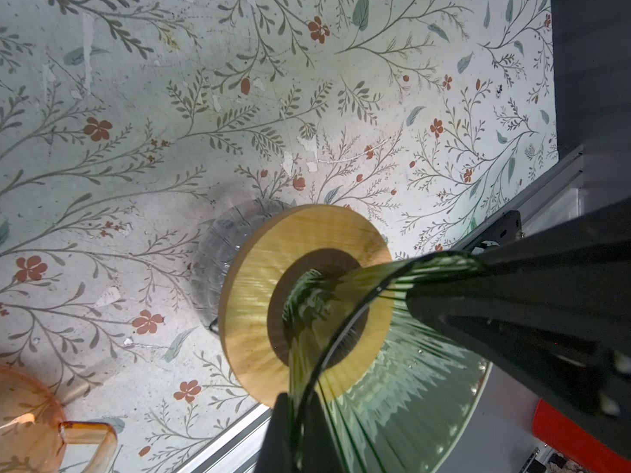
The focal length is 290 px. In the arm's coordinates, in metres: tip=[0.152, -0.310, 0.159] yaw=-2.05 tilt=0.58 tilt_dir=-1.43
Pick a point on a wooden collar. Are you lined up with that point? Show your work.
Wooden collar: at (262, 298)
Where the gripper would land: (249, 351)
Gap right in the picture ≈ 0.006 m
Gap up in the picture ≈ 0.022 m
Picture right, in the arm's axes = (cos(yaw), sin(yaw)) = (cos(-2.05), sin(-2.05)) = (-0.461, -0.887)
Picture up, in the arm's axes = (-sin(yaw), cos(yaw)) = (0.887, -0.461)
Move = gap right · picture right + gap up · picture up = 0.006 · (-0.461, -0.887) + 0.022 · (0.887, -0.461) = (0.017, -0.015) m
New position = tip + move = (0.152, -0.310) + (0.017, -0.015) = (0.169, -0.325) m
Length of the move = √(0.017² + (-0.015)²) = 0.023 m
Lined up (within 0.02 m)? 0.023 ≥ 0.02, so no
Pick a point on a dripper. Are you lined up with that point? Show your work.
Dripper: at (397, 410)
Where the gripper would land: (249, 351)
Gap right in the picture ≈ 0.065 m
Gap up in the picture ≈ -0.032 m
Picture right, in the arm's axes = (cos(yaw), sin(yaw)) = (cos(-2.05), sin(-2.05)) = (-0.461, -0.887)
Picture up, in the arm's axes = (-sin(yaw), cos(yaw)) = (0.887, -0.461)
Move = gap right · picture right + gap up · picture up = 0.065 · (-0.461, -0.887) + (-0.032) · (0.887, -0.461) = (-0.058, -0.043) m
New position = tip + move = (0.152, -0.310) + (-0.058, -0.043) = (0.094, -0.353) m
Length of the move = √((-0.058)² + (-0.043)²) = 0.072 m
Lined up (within 0.02 m)? 0.072 ≥ 0.02, so no
